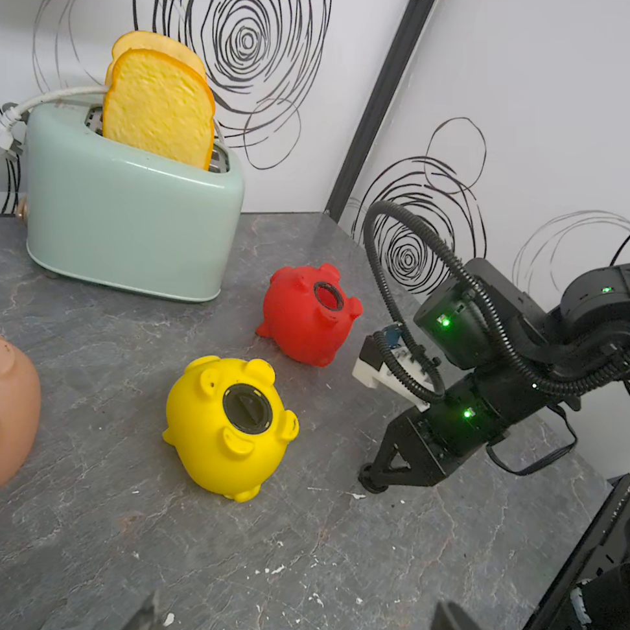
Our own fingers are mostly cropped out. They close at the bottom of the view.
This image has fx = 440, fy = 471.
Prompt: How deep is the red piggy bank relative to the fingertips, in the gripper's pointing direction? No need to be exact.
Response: ~0.42 metres

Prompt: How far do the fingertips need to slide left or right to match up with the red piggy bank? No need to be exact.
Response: right 0.02 metres

